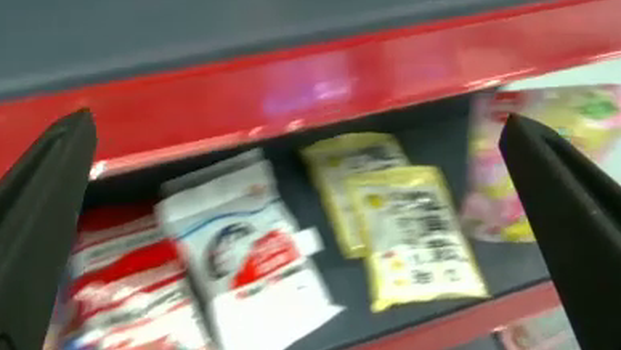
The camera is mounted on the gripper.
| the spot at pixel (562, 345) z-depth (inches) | 43 |
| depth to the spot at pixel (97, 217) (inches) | 26 |
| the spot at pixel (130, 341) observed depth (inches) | 21 |
